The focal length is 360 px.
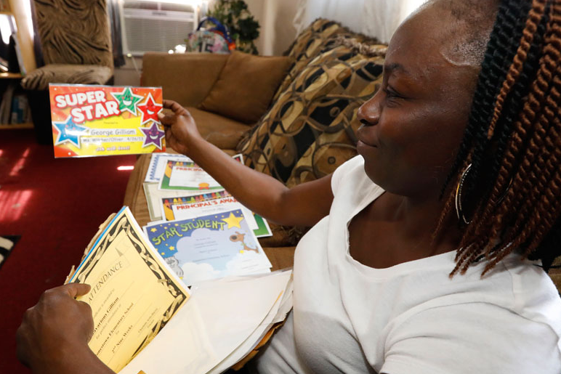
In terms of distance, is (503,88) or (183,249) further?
(183,249)

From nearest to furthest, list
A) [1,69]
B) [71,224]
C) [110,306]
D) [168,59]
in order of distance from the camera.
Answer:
[110,306] → [71,224] → [168,59] → [1,69]

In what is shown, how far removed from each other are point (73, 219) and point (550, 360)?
84.7 inches

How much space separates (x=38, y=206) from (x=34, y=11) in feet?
6.79

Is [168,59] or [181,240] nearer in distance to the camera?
[181,240]

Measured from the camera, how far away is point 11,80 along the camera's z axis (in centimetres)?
292

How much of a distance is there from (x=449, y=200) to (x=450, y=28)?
8.4 inches

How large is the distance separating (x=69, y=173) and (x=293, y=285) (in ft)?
7.62

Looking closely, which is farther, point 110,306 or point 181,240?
point 181,240

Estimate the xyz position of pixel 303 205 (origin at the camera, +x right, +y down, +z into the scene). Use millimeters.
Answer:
(53, 43, 876)

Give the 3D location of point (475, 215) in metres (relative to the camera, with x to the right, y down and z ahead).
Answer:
(0.24, 0.04, 0.47)

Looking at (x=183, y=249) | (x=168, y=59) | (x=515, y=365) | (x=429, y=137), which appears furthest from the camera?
(x=168, y=59)

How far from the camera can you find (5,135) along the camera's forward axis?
2.90 meters

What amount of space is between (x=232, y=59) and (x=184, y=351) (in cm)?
209

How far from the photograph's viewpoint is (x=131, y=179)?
1501 millimetres

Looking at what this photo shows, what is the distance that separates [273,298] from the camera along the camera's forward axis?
0.67m

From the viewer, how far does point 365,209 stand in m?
0.71

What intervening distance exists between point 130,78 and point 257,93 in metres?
2.12

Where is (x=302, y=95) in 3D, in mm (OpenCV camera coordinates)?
(79, -341, 1338)

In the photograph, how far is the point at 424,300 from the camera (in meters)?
0.48

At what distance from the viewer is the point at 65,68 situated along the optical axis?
2.77m

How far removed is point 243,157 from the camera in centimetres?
152

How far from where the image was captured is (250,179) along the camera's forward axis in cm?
96
